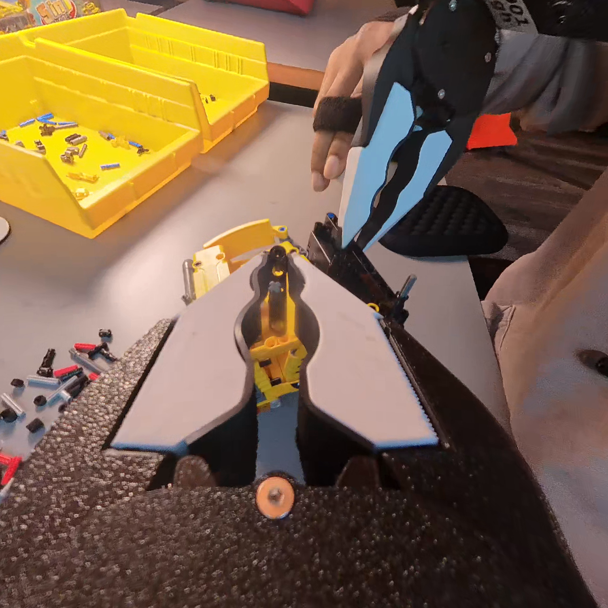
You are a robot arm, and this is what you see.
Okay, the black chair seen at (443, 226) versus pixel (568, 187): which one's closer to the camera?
the black chair seen at (443, 226)
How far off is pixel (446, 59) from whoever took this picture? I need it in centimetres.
approx. 19.4 centimetres
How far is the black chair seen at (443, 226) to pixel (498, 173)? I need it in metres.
approx. 2.116 metres
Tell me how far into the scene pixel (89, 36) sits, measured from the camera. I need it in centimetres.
approx. 49.4 centimetres
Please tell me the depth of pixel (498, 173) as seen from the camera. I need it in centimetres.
approx. 210.3 centimetres
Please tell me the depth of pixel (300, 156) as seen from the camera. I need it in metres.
approx. 0.505 metres
